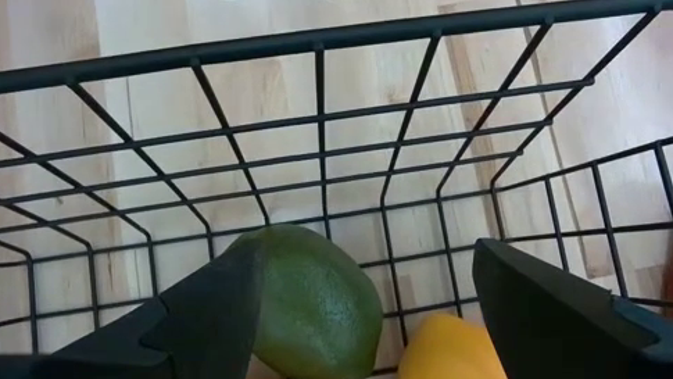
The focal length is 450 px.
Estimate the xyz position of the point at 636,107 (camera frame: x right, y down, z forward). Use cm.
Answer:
(15.8, -4.3, 23.5)

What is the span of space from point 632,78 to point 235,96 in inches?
8.24

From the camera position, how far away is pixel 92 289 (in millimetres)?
210

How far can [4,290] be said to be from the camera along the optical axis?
0.687ft

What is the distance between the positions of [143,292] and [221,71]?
0.114 metres

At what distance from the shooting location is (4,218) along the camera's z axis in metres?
0.213

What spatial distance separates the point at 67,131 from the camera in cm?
22.2

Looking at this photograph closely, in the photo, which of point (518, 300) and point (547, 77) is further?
point (547, 77)

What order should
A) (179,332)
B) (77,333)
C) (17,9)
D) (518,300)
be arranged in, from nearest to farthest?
(179,332) < (518,300) < (77,333) < (17,9)

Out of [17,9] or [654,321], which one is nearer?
[654,321]

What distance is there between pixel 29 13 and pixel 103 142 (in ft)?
0.263

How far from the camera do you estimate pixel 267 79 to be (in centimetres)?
22.9

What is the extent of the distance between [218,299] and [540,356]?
0.187 feet

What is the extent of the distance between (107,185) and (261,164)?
0.052 m

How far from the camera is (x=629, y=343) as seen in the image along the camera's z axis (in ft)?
0.197

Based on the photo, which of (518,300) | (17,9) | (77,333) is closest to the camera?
(518,300)

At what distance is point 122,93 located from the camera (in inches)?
8.89

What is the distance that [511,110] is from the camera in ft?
0.762

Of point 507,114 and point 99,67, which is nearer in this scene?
point 99,67

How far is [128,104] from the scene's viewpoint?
0.225 m

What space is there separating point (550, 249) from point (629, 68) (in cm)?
10.8

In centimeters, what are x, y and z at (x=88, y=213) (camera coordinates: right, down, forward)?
(-12.0, 1.1, 21.6)

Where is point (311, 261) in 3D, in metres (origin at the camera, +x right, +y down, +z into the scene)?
(-0.010, 0.028, 0.174)
